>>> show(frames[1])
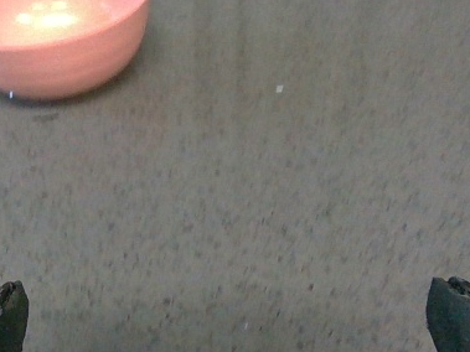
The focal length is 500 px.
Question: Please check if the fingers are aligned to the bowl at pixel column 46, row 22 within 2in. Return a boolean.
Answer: False

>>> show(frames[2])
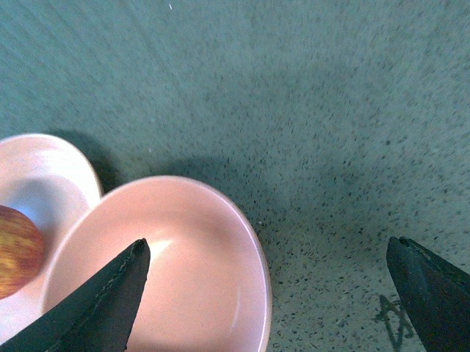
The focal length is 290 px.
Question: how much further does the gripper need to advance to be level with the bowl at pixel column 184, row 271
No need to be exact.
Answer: 3in.

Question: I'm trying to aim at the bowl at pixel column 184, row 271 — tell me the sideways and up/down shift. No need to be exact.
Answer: Left: 2in and down: 4in.

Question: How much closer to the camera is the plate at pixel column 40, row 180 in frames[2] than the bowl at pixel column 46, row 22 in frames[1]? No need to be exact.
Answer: 4in.

